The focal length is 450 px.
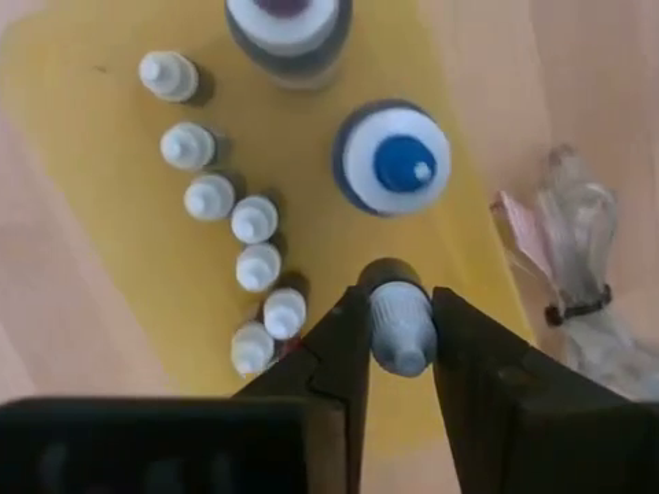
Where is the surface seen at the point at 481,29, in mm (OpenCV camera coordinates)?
(71, -102, 203)

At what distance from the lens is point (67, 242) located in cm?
22.1

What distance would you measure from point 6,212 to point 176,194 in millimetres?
80

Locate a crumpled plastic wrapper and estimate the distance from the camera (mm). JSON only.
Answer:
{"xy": [575, 280], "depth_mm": 194}

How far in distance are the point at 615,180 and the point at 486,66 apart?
0.294ft

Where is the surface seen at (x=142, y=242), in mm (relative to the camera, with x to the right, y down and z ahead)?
(-90, -2, 221)

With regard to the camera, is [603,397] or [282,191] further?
[282,191]

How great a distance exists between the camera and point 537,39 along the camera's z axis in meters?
0.204

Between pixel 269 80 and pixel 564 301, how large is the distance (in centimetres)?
16.9

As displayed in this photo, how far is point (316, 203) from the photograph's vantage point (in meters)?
0.218

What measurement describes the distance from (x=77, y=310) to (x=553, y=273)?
0.749ft

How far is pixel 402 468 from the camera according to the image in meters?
0.251

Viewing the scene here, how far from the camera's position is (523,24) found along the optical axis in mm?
202

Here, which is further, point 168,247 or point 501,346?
point 168,247

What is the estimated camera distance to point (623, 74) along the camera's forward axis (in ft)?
0.681

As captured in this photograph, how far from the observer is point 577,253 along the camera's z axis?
192mm

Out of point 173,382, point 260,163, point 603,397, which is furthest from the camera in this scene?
point 173,382

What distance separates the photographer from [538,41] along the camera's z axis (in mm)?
204
